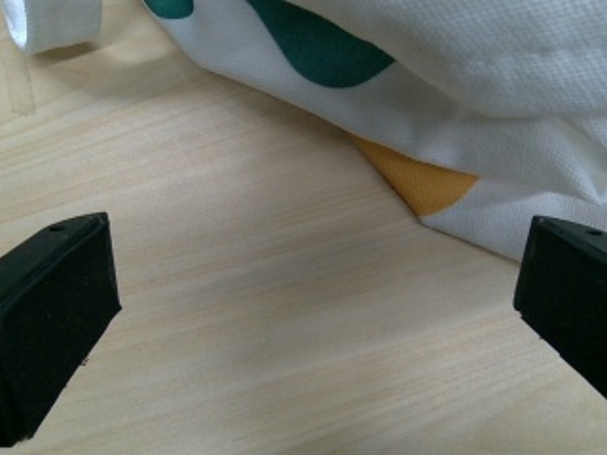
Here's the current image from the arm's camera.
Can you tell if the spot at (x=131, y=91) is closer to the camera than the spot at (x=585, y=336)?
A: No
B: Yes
A
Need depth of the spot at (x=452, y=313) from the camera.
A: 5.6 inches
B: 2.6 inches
A
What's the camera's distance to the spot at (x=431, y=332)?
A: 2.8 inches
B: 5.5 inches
B
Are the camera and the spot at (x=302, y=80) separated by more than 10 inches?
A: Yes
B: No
B
